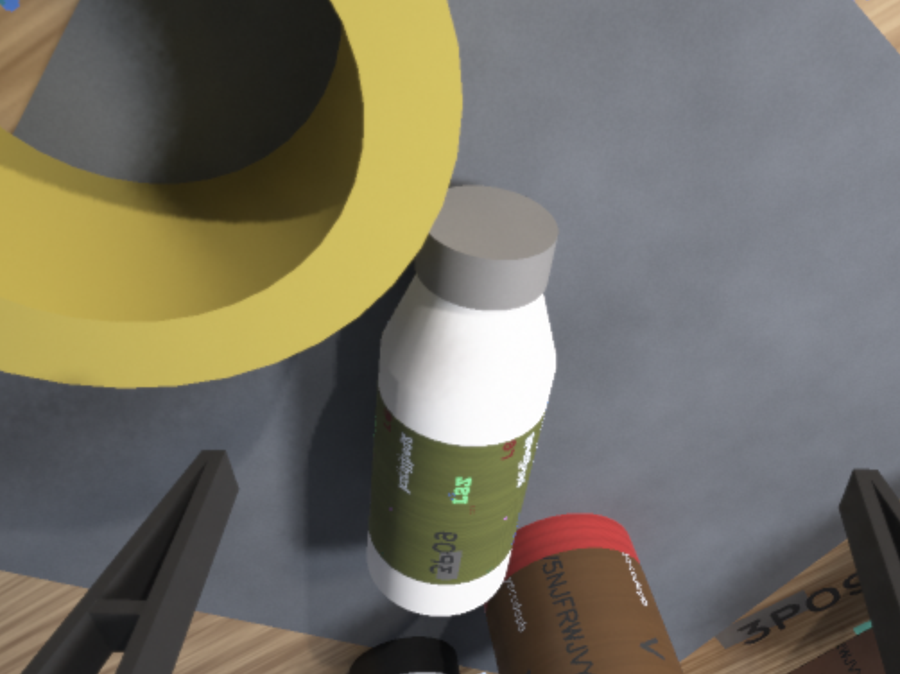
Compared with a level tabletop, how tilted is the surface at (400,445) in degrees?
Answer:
53°.
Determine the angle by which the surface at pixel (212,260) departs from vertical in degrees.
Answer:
0°.
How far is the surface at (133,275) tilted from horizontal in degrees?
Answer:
90°.
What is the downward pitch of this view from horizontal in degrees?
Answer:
49°.
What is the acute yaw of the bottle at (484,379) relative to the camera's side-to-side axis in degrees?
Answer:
84°.
